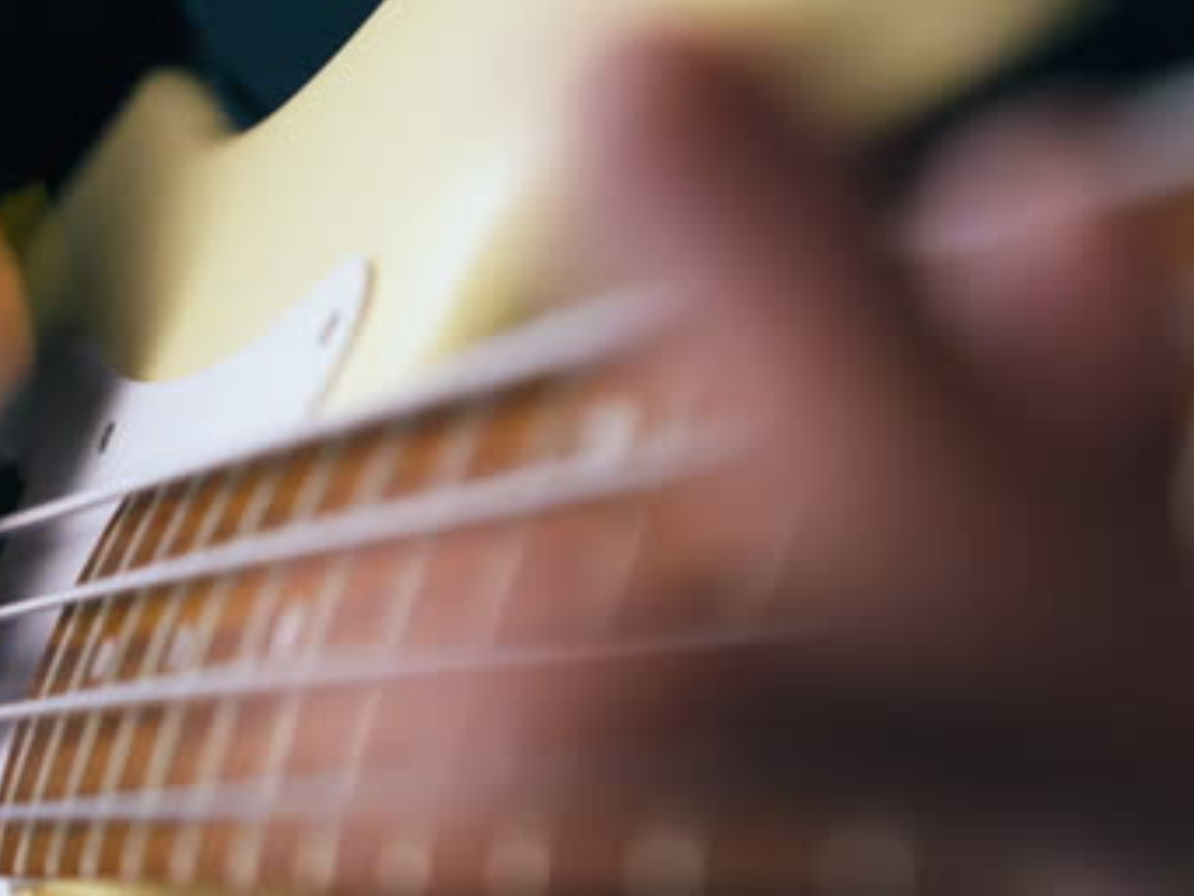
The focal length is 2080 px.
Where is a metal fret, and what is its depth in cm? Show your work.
Position in the image: (229, 708)
Edges: (173, 876), (397, 428)
Size in the image = √((397 - 173)² + (876 - 428)²) = 501 px
True size ≈ 5.7 cm
Distance from the camera = focal length · true size / size in the image = 2080 · 5.7 / 501 = 23.7 cm
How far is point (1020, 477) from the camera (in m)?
0.16
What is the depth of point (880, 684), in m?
0.17
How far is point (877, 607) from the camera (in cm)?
16.9
